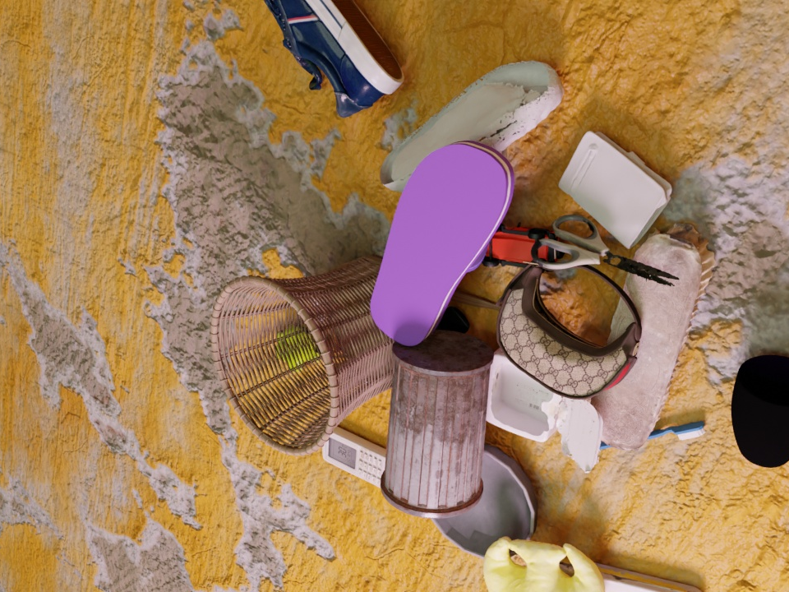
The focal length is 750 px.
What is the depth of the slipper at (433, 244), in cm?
85.3
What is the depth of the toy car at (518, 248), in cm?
88.7
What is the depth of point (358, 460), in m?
1.14
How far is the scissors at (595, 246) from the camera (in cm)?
80.2
